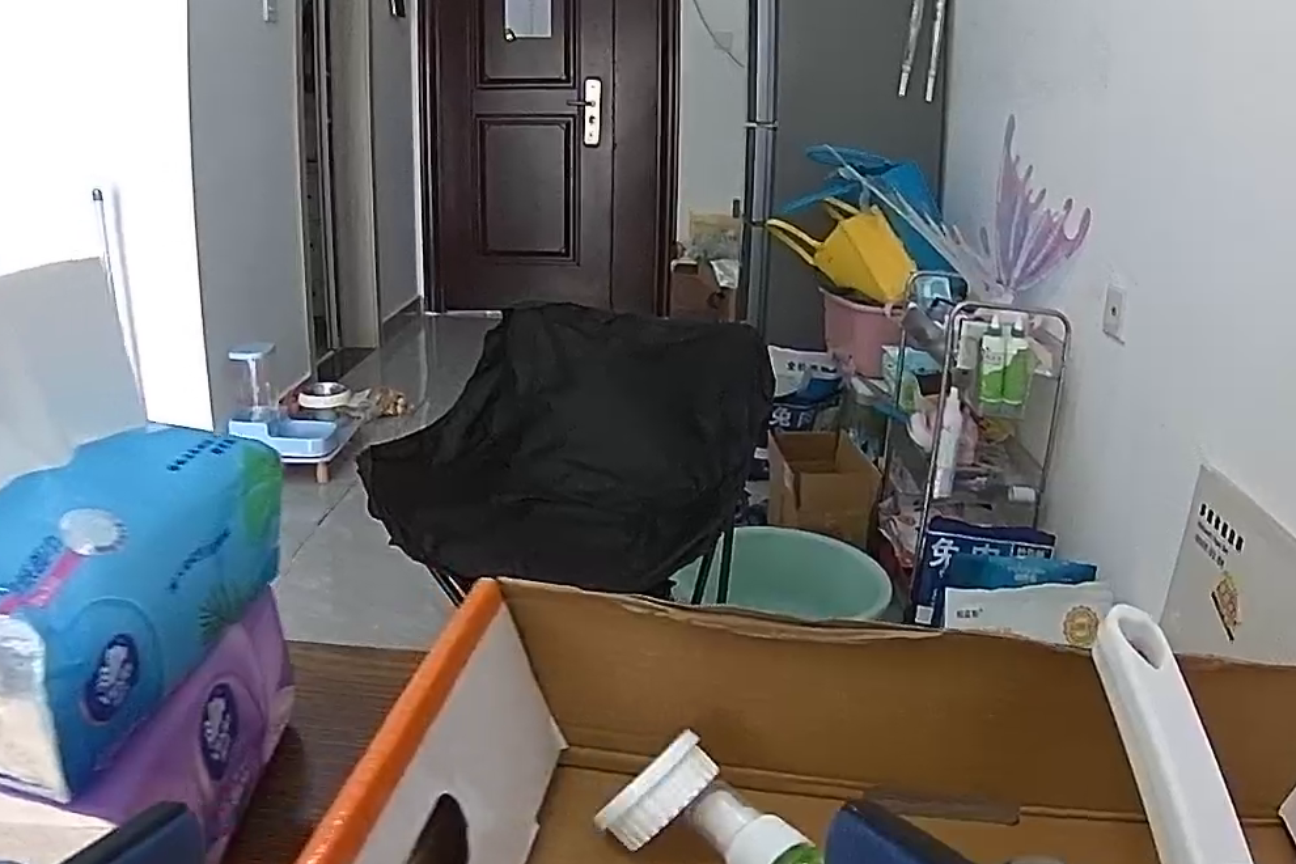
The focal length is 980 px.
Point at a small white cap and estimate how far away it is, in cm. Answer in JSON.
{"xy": [642, 809], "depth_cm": 28.2}
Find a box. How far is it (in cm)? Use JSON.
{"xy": [824, 485], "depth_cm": 194.7}
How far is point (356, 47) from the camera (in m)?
3.388
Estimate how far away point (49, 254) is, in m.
2.400
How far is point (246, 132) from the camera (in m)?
2.594
